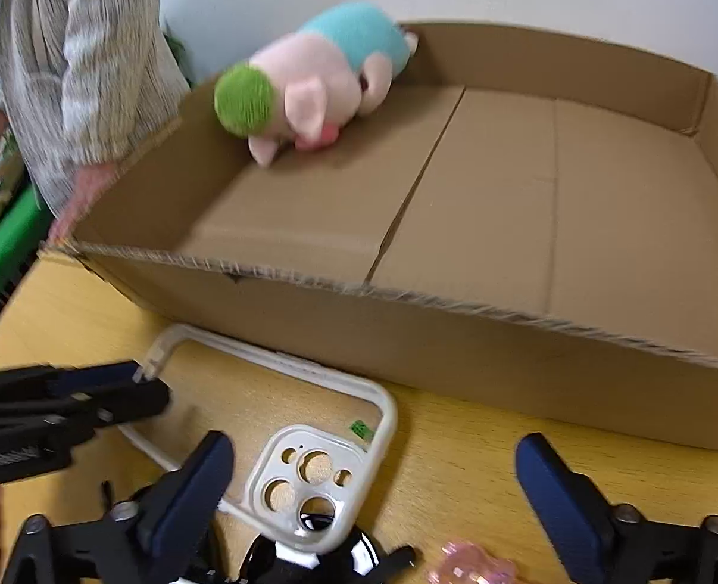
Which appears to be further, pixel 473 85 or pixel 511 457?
pixel 473 85

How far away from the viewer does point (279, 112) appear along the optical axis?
235 mm

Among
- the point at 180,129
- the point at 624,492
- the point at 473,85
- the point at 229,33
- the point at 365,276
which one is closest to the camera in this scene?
the point at 624,492

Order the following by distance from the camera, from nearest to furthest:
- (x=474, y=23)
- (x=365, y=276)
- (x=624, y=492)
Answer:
(x=624, y=492) → (x=365, y=276) → (x=474, y=23)

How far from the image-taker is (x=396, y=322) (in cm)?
9.5

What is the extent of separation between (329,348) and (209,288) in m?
0.050

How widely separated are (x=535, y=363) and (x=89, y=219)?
247 millimetres

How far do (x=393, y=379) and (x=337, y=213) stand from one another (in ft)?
0.396

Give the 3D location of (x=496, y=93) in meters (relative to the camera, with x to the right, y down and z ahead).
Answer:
(0.134, -0.204, 0.312)

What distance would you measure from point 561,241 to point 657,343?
131 millimetres

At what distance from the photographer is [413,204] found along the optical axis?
0.219m

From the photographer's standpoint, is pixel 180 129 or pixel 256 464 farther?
pixel 180 129

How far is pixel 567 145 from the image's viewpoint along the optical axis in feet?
0.780

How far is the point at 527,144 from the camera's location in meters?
0.244

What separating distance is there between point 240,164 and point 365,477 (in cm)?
27.1

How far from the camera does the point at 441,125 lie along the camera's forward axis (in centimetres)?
27.9

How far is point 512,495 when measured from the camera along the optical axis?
0.114m

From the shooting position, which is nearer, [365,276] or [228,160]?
[365,276]

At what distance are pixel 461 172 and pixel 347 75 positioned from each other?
116 mm

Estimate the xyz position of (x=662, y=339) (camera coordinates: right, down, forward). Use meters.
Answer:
(0.146, 0.019, 0.130)

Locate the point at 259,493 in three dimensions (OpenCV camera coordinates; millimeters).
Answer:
(-42, 81, 129)

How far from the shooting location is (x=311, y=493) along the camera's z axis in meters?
0.126

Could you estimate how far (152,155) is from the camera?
21.7 cm
